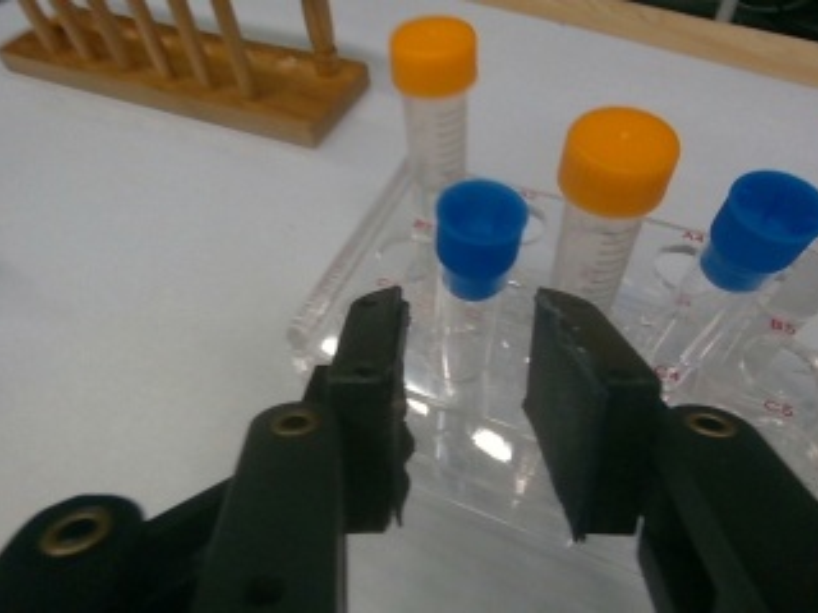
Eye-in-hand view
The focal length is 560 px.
> Does dragging the orange cap seen at <619, 159> leftward take it away from the middle of the image?
No.
> If this photo were printed on clear film and viewed from the back, would the blue-capped test tube seen at <479, 205> be on the left or right of the orange cap seen at <619, 159>?
Right.
